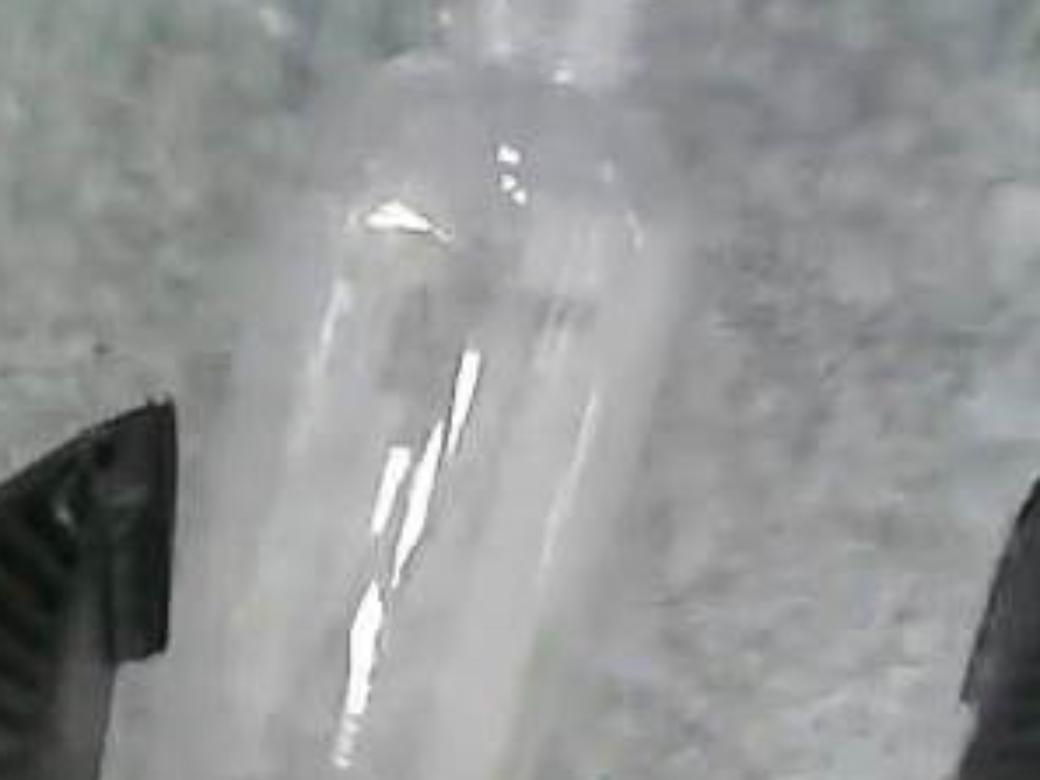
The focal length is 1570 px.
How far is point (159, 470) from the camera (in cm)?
12.3
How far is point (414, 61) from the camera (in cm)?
17.1
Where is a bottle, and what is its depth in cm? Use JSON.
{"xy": [467, 288], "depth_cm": 17.8}
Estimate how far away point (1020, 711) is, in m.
0.096
